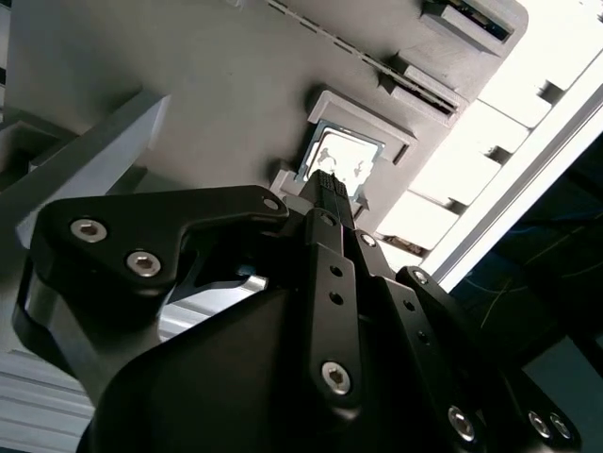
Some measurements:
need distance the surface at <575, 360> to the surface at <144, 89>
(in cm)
177.4 cm
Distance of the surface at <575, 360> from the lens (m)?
1.418 m
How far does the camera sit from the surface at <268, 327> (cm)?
7.8 cm
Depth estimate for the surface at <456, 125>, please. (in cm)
21.2 cm
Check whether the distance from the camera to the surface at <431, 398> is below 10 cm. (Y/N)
Y
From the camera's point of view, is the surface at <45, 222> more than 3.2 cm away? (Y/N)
Y
